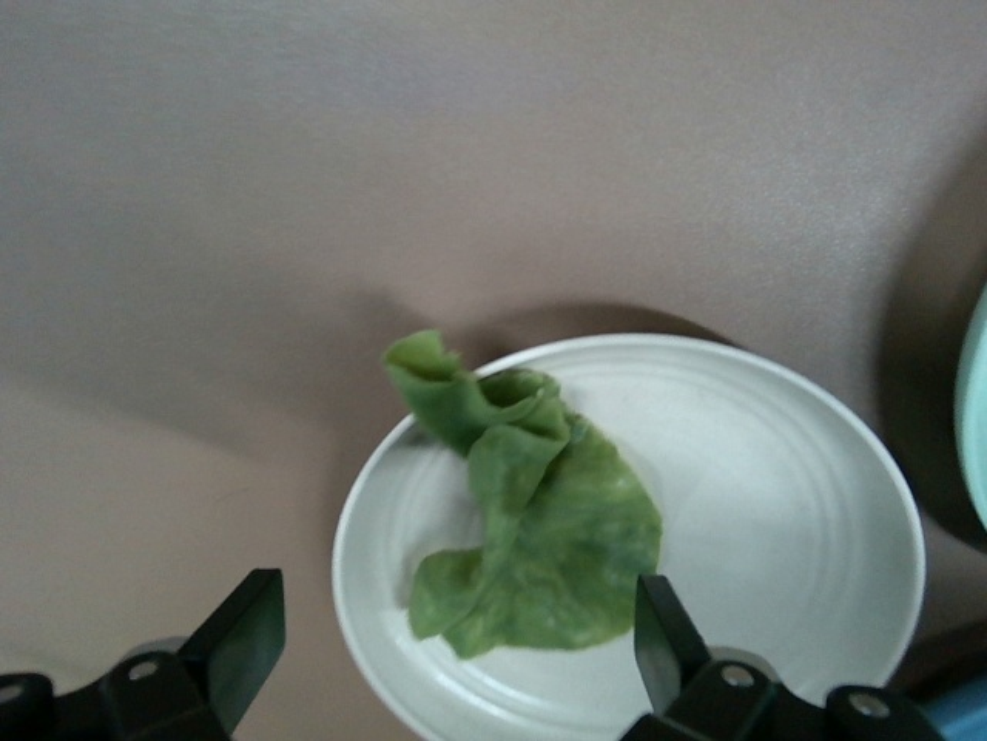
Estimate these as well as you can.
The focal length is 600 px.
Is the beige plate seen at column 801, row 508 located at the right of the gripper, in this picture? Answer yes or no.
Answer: Yes.
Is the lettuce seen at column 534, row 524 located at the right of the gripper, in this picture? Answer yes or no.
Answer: Yes.
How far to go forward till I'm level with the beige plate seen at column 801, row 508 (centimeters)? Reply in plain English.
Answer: Looking down the gripper's axis, the fingertips are behind the beige plate seen at column 801, row 508 by 4.1 cm.
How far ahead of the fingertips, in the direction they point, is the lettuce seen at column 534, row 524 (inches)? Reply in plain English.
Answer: Moving straight along its axis, the tool tip reaches the level of the lettuce seen at column 534, row 524 after 1.6 in.
